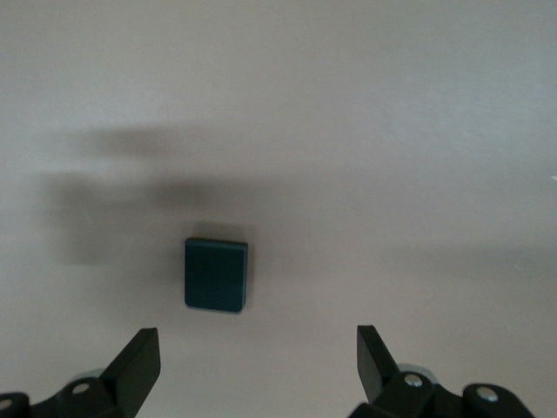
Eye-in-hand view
> If you measured straight from point (174, 122) to the phone seen at (216, 274) with a ruler, what would you get?
Somewhere around 174 mm.
> Tell me how far into the scene the phone seen at (216, 274) sits, measured from the camera.
The phone seen at (216, 274) sits about 374 mm away.
> Is the distance from the camera to point (210, 384) smaller than the distance from the camera to point (319, 157)? Yes or no?
no
> Depth to point (442, 70), please.
324 mm, roughly.
> How far from the camera would you say point (370, 117) is?
Point (370, 117) sits about 340 mm away.
